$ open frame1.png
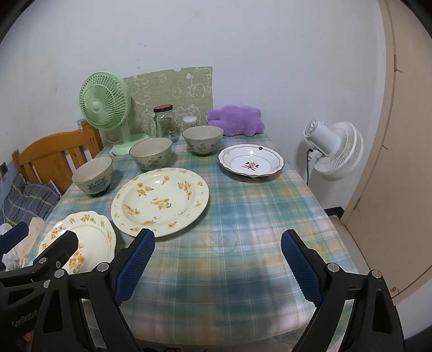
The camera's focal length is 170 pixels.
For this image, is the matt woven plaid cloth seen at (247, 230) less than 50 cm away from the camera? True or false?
True
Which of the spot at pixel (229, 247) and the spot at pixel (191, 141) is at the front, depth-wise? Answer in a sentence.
That would be the spot at pixel (229, 247).
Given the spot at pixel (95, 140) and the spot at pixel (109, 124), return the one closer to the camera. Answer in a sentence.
The spot at pixel (109, 124) is closer to the camera.
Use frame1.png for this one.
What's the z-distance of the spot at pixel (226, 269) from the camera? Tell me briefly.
Close to 23.3 cm.
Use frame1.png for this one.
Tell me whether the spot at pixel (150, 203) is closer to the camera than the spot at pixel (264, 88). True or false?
True
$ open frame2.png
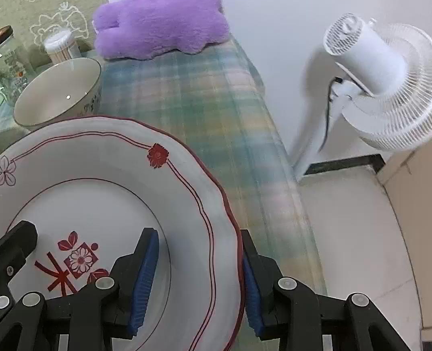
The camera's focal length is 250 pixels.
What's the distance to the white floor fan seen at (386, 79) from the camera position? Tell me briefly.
Estimated at 35.0 cm.
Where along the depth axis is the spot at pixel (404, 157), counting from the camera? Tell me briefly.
About 87.2 cm from the camera.
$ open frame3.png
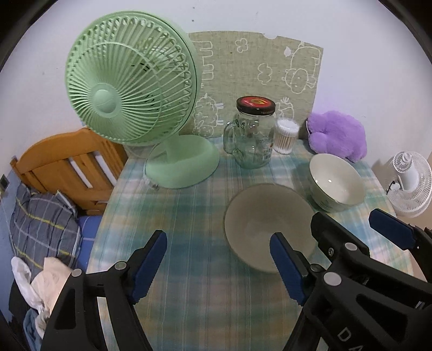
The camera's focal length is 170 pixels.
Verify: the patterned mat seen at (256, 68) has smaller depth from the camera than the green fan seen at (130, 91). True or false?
False
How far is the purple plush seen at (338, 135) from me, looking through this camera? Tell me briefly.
Approximately 32.6 cm.
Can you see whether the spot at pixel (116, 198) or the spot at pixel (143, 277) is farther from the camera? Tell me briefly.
the spot at pixel (116, 198)
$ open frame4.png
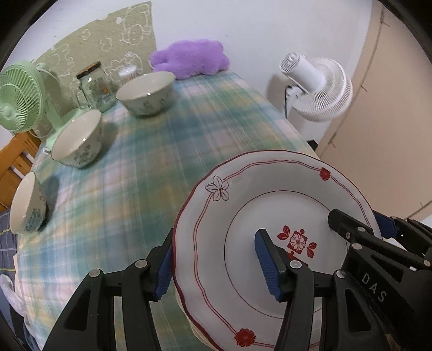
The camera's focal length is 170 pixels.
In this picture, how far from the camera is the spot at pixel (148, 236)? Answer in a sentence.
I'd estimate 18.9 cm.
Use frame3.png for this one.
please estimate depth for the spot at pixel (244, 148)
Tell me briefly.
Depth: 30.8 cm.
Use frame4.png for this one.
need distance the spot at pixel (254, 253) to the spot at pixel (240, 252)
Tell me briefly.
Looks like 1.1 cm.
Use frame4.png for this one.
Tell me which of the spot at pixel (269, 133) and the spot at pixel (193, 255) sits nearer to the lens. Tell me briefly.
the spot at pixel (193, 255)
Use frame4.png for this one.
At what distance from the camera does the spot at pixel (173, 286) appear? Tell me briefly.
Roughly 16.0 cm.
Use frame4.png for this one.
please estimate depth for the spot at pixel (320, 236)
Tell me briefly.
About 12.1 cm from the camera.
